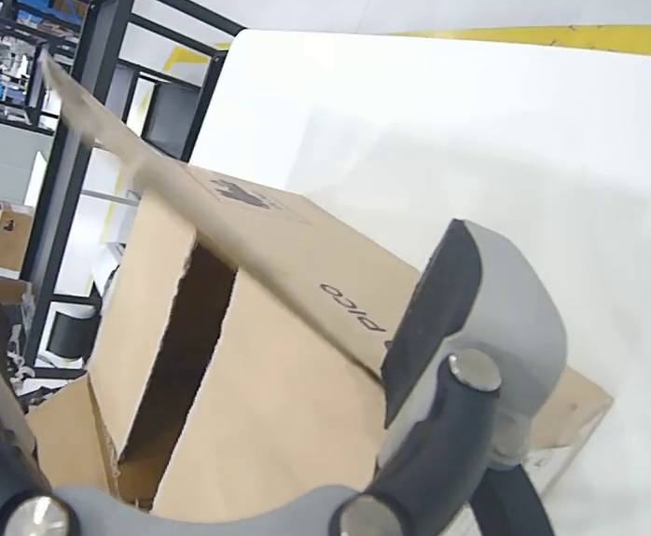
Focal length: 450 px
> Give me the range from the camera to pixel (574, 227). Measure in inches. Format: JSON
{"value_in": 11.0}
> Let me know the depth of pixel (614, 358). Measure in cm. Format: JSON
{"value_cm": 26.1}
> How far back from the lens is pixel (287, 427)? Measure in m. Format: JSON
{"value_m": 0.201}
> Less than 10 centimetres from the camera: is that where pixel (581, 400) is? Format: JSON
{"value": false}
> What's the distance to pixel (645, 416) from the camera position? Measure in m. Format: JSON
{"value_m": 0.249}
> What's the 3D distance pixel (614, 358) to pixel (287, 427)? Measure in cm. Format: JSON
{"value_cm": 17.2}
